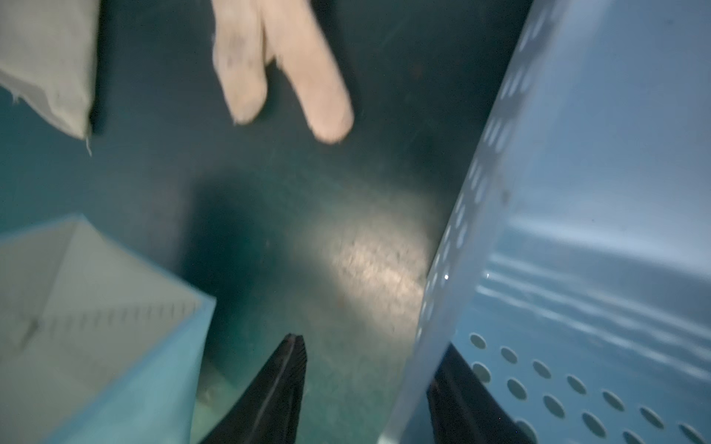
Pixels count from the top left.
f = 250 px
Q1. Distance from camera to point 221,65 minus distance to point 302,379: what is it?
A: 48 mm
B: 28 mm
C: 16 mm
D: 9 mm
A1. A: 48 mm

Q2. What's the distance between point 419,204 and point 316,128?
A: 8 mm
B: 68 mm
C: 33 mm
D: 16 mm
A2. B: 68 mm

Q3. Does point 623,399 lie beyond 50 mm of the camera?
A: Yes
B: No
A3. A: Yes

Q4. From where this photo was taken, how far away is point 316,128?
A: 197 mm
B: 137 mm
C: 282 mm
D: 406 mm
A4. B: 137 mm

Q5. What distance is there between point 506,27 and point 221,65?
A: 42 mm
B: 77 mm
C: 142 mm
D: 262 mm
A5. C: 142 mm

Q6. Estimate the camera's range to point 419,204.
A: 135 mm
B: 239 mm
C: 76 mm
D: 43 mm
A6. A: 135 mm

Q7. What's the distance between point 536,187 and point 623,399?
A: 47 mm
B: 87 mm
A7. B: 87 mm

